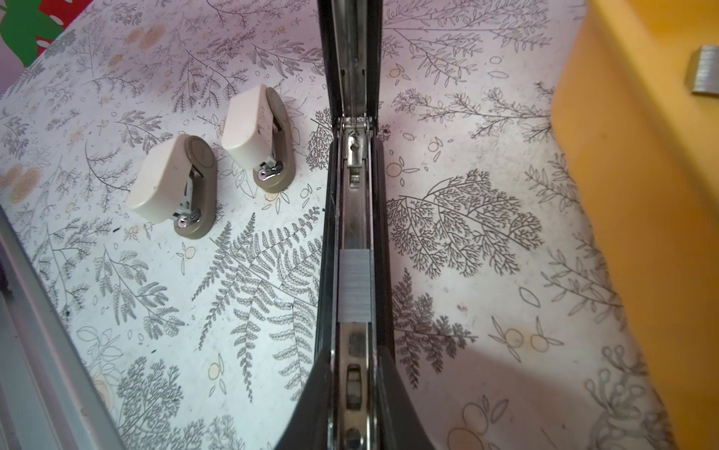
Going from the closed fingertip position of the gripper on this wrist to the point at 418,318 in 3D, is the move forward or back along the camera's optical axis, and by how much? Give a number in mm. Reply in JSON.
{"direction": "forward", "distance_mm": 23}

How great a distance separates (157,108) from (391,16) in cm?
23.1

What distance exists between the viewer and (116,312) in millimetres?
169

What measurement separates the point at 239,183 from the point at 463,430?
17.9 cm

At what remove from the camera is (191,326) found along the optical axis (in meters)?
0.150

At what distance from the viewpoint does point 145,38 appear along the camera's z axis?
0.306 metres

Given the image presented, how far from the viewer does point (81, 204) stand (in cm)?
22.4

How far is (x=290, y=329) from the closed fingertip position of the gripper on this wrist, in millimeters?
50

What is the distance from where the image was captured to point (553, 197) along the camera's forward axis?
12.0cm

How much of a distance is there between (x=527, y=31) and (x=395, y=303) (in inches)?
6.89

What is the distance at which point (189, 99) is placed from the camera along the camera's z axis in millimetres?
234

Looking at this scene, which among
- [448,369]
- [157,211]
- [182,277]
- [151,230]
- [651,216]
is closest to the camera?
[651,216]

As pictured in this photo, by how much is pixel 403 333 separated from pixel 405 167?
0.083m

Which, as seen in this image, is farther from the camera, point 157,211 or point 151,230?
point 151,230

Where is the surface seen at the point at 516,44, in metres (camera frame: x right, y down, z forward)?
(0.100, -0.101, 0.156)

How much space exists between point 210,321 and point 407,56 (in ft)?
0.673

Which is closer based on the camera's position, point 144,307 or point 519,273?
point 519,273

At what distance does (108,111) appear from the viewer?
269 mm

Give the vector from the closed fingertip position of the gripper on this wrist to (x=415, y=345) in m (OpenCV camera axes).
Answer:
(0.028, 0.003, 0.020)

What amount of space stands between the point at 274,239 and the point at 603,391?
0.529 feet

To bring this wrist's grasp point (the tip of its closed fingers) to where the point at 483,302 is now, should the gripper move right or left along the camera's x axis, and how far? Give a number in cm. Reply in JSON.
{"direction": "right", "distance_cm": 5.8}

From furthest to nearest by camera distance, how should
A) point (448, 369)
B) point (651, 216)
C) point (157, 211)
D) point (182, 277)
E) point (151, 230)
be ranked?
point (151, 230) > point (182, 277) > point (157, 211) > point (448, 369) > point (651, 216)

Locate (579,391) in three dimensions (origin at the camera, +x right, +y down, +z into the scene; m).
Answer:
(0.084, 0.060, 0.094)

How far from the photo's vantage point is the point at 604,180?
0.090 metres

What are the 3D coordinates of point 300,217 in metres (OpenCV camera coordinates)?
(-0.033, -0.001, 0.155)

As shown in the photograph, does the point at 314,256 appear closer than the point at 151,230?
Yes

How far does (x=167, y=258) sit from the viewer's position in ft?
0.569
